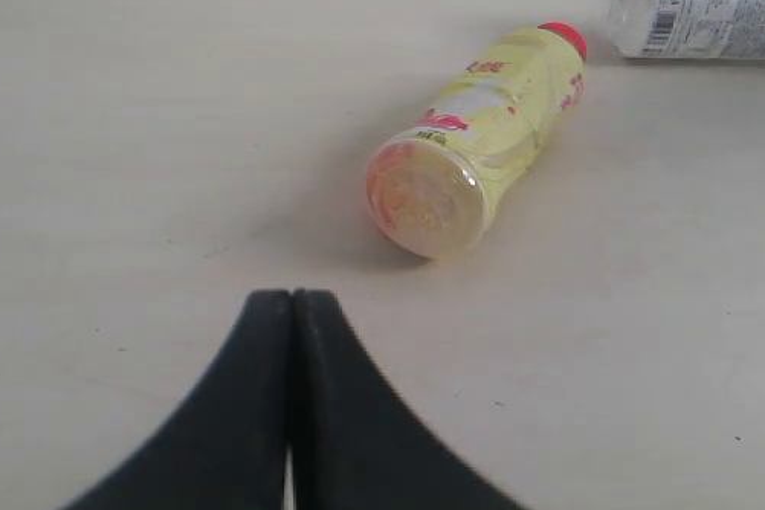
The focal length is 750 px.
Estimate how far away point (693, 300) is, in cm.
35.5
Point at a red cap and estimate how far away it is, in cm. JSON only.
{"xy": [559, 28], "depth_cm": 48.0}
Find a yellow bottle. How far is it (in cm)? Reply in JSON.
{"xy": [440, 176], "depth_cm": 32.5}
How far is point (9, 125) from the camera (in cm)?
46.1
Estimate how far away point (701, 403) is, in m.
0.308
